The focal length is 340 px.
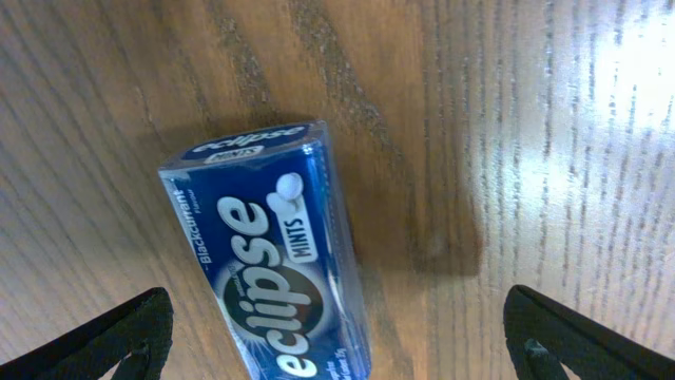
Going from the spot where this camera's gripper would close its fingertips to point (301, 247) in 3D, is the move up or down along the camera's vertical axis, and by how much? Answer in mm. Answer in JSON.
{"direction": "up", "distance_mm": 21}

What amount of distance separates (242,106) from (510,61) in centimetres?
6.8

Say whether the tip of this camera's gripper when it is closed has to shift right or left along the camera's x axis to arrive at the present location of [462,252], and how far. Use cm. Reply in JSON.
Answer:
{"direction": "right", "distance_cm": 3.9}

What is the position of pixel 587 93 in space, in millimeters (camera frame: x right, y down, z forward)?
(61, -23, 82)

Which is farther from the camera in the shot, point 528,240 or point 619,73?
point 528,240

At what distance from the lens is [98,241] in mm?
115

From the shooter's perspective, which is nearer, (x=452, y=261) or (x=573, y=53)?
(x=573, y=53)

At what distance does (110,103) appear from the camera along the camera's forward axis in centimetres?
9.4

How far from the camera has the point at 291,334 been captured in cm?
9.4

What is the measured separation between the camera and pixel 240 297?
3.52 inches

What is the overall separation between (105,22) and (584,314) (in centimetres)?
16.2

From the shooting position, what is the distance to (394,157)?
0.093 metres

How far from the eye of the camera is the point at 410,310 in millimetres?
115

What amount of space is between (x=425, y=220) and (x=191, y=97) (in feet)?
0.241

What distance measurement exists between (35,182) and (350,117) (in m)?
0.102

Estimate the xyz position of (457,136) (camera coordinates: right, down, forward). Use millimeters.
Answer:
(32, -13, 89)

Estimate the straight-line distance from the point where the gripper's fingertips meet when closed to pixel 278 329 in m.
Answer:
0.015

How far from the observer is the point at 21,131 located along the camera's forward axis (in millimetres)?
100

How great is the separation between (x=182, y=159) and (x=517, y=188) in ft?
0.288

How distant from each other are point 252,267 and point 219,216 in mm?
15

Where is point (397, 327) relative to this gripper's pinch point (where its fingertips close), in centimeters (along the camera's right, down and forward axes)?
(2.2, 1.4, 2.4)

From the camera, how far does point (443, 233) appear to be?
0.333 ft

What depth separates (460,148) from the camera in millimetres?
90

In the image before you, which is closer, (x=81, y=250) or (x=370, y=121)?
(x=370, y=121)

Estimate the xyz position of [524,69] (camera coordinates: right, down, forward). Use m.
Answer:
(0.045, -0.028, 0.081)
